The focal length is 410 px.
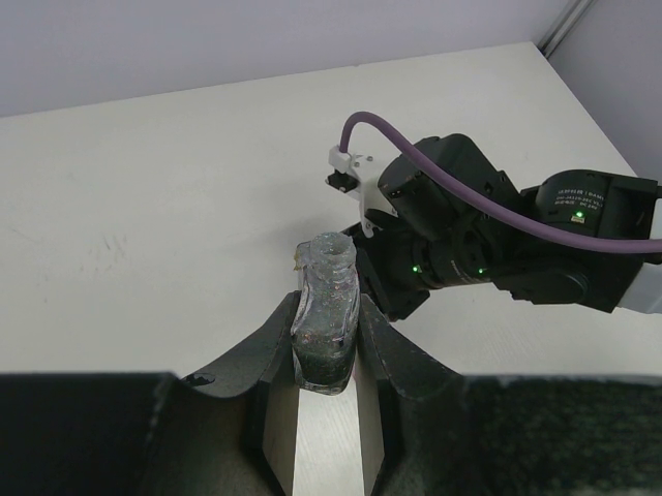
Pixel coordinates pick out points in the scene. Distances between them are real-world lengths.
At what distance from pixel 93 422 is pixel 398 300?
34.8 cm

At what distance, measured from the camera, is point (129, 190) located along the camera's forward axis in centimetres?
51.3

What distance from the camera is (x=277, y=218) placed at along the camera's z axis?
0.536 metres

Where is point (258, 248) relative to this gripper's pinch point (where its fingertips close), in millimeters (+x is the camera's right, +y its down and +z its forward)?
(-93, -25, 363)

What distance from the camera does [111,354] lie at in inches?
16.90

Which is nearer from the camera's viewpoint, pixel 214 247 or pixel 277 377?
pixel 277 377

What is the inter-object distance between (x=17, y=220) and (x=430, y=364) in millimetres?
555

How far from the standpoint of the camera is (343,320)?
117mm

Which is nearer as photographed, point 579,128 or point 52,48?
point 52,48

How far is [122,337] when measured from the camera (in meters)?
0.439

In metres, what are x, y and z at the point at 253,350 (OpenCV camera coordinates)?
(-0.018, 0.022, 0.091)

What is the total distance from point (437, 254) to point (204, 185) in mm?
347

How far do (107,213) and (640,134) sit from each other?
870 millimetres

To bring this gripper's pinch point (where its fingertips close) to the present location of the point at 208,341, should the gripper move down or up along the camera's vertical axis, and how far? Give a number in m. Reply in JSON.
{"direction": "down", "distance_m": 0.080}

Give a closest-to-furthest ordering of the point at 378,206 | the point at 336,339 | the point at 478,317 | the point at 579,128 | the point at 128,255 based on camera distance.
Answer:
the point at 336,339
the point at 378,206
the point at 128,255
the point at 478,317
the point at 579,128

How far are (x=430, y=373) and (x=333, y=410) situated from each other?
15.66 inches

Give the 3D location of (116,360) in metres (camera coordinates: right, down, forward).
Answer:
(-0.231, 0.112, 0.428)

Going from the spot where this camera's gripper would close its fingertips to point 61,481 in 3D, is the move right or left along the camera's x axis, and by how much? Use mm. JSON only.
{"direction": "left", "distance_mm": 18}

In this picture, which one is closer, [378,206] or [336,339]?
[336,339]

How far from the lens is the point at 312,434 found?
432mm

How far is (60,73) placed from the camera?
1.669ft

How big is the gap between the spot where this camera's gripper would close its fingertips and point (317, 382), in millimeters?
37

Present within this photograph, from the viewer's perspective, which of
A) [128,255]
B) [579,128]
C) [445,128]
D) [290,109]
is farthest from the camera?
[579,128]

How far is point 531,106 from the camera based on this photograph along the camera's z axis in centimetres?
72.6

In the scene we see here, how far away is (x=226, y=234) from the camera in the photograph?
51.2 centimetres

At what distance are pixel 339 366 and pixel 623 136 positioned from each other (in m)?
0.860

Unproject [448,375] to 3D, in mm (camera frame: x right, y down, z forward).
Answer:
(22, 23, 78)
